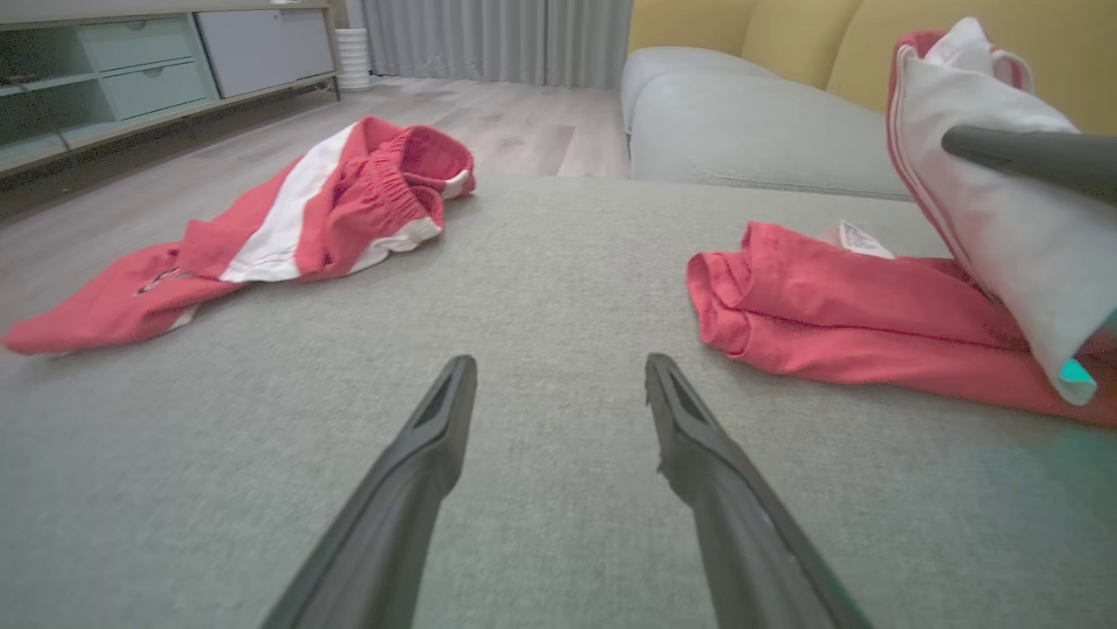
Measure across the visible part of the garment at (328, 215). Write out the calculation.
Actual span ≈ 25.3 cm
Edge pixels: (94, 346), (460, 143)
Span in pixels = √((460 − 94)² + (346 − 143)²) = 419 px
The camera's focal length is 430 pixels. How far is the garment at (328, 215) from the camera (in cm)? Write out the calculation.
Depth = focal length × actual span ÷ span in pixels = 430 × 25.3 ÷ 419 = 26.0 cm
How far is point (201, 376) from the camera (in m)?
0.19
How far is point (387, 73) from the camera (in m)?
3.35
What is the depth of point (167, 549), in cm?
13.9
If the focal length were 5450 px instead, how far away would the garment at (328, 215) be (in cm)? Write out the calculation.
Depth = focal length × actual span ÷ span in pixels = 5450 × 25.3 ÷ 419 = 329.1 cm
